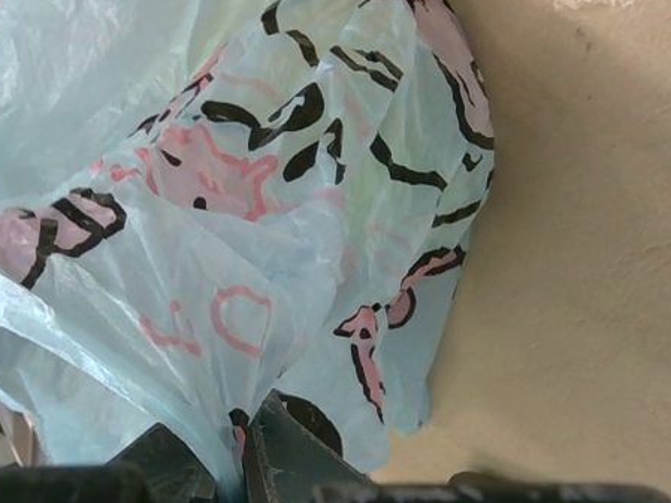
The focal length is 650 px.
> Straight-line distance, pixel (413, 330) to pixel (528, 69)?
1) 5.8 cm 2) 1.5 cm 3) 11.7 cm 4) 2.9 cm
3
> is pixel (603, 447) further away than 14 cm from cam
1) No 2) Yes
2
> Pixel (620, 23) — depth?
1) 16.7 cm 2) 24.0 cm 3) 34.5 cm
2
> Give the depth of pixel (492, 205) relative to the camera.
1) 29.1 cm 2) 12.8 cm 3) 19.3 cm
1
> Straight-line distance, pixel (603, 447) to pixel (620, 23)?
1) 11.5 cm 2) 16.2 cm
2
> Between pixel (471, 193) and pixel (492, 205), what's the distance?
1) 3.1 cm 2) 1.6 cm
1
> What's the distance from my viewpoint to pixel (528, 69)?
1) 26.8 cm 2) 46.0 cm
1
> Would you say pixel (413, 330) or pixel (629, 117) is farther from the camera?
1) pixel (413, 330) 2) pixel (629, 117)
1
